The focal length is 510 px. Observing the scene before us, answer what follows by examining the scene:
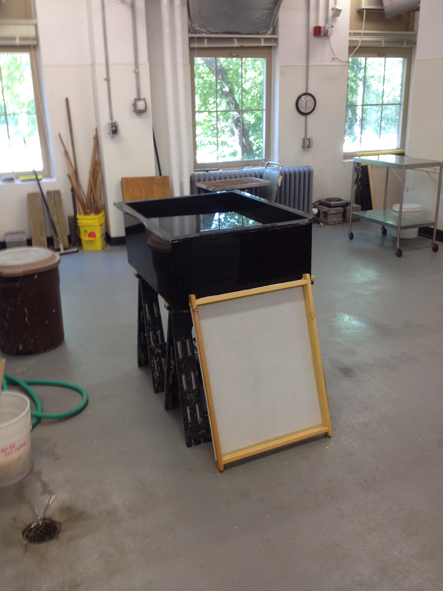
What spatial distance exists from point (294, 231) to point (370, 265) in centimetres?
281

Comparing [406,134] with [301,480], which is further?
[406,134]

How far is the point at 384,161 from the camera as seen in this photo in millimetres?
5203

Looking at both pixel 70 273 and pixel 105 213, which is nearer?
pixel 70 273

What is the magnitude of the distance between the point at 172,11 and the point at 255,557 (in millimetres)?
5362

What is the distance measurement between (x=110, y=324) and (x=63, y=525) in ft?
6.24

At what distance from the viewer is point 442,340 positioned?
3340mm

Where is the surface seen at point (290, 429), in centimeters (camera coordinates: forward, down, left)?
(235, 62, -32)

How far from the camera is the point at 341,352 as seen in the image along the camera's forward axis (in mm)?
3197

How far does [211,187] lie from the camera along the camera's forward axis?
5.04 m

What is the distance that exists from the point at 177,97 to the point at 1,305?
350cm

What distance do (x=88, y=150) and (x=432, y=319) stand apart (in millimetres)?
4002

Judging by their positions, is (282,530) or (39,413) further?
(39,413)

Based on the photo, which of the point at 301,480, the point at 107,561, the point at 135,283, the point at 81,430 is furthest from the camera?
the point at 135,283

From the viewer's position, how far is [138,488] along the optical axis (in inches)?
83.3

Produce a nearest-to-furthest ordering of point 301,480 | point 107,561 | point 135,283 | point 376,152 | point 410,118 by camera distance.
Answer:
point 107,561, point 301,480, point 135,283, point 410,118, point 376,152

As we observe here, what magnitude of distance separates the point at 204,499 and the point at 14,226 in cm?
443

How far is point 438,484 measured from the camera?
2.10m

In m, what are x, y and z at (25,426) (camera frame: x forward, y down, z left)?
(2.13, 0.55, 0.83)

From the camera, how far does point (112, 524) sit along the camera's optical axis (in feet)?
6.33

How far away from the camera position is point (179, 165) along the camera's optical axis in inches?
228

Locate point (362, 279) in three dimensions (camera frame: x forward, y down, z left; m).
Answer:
(4.50, -0.14, -1.25)

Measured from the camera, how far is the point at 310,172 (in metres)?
6.34
